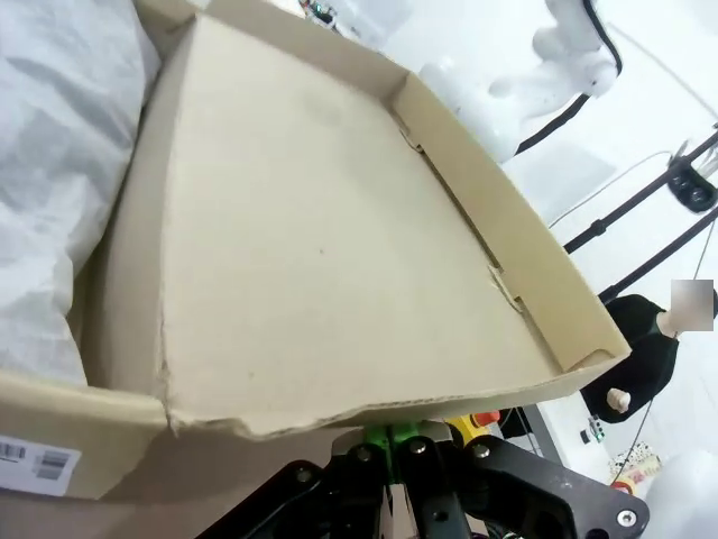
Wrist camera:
<question>Looking at this photo, what's the depth of pixel (100, 420)? Measure in inches. Digits only.</question>
<answer>2.9</answer>
<question>camera to pixel (686, 371) distance pls
Measure in inches. Digits only.</question>
<answer>51.9</answer>
<question>which is nearer, pixel (16, 274) or pixel (324, 349)</question>
<answer>pixel (16, 274)</answer>
<question>Could you tell me how far apart pixel (686, 371) and pixel (324, 349) really are? Measure in inches. Digits only.</question>
<answer>71.9</answer>
<question>Find the distance between pixel (710, 392) and the camera. Measure in inches. Digits only.</question>
<answer>48.1</answer>
<question>Compute the depth of pixel (323, 375) in camera coordinates. Measure in inches. Digits only.</question>
<answer>5.4</answer>
<question>Could you tell me how far apart pixel (710, 392) and pixel (323, 375) really are? Measure in inches. Digits only.</question>
<answer>73.0</answer>
